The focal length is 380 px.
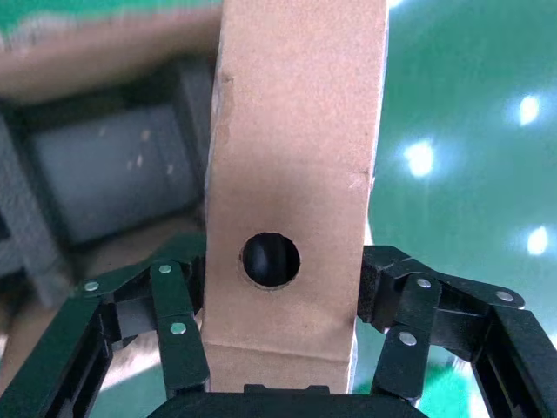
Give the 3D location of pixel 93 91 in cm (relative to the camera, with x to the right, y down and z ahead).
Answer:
(-24.9, -15.9, 49.0)

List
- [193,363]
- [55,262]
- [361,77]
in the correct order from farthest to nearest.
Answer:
[55,262] > [361,77] > [193,363]

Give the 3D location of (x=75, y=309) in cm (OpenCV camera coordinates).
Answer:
(-5.3, 2.6, 9.4)

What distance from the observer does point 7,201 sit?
1.308 feet

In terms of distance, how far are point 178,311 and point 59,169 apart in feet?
1.610

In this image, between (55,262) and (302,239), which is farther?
(55,262)

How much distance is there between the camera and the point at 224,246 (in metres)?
0.119

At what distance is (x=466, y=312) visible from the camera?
11.0 centimetres

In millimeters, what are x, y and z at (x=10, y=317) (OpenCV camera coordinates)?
(-332, 135, 438)

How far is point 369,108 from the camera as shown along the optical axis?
4.52 inches

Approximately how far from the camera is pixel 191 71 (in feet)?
1.542

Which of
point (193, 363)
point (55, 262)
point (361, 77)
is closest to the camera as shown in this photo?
point (193, 363)

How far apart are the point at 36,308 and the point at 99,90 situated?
0.968 feet

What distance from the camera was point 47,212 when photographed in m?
0.447

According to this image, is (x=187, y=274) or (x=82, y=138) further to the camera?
(x=82, y=138)

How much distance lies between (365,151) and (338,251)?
0.102 ft

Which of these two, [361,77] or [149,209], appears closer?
[361,77]

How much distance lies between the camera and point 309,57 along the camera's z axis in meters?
0.114

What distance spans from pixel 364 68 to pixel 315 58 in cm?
1.5

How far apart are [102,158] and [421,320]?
0.516 m

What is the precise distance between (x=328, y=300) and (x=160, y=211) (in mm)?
483

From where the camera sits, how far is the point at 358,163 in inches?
4.57

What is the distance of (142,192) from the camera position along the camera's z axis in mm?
547
